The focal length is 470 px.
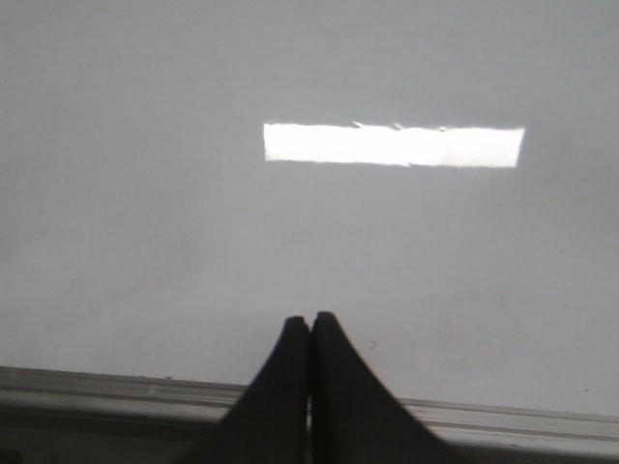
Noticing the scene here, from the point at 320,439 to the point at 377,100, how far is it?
23.2 cm

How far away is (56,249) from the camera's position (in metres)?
0.268

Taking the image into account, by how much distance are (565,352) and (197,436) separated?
0.189 m

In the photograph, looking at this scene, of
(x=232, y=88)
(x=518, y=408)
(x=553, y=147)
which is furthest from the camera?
(x=232, y=88)

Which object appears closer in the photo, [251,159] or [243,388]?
[243,388]

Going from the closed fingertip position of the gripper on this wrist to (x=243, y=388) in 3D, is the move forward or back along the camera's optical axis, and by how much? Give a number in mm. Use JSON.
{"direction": "forward", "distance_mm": 124}

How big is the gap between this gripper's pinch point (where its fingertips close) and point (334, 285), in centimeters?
13.7

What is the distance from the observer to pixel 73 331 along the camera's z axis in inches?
10.02

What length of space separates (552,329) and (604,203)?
7.6cm

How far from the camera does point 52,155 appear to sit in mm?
286

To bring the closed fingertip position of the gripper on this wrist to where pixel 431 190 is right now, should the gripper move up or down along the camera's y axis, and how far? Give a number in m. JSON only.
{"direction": "up", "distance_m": 0.049}

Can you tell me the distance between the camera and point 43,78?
0.985 ft

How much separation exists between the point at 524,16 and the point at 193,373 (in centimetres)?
28.3

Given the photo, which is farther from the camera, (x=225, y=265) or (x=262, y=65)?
(x=262, y=65)

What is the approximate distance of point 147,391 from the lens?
0.241 metres

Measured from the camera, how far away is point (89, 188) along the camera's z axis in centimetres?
27.8

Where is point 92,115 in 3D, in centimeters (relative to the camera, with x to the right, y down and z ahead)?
(-13.5, -6.5, 29.1)

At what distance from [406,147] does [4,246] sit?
0.236 meters

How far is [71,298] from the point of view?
26.0cm

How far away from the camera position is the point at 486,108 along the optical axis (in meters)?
0.278

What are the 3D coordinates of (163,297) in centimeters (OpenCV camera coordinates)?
(-8.1, 4.1, 25.7)

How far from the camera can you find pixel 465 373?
0.236 m

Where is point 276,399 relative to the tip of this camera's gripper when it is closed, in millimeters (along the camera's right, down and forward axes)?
(-7, -3, -40)

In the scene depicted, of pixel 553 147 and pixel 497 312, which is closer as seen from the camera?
pixel 497 312

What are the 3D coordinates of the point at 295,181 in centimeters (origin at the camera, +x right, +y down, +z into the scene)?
(-1.0, -2.3, 27.2)

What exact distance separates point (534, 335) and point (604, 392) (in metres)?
0.040

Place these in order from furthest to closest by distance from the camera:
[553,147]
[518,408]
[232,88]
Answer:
1. [232,88]
2. [553,147]
3. [518,408]
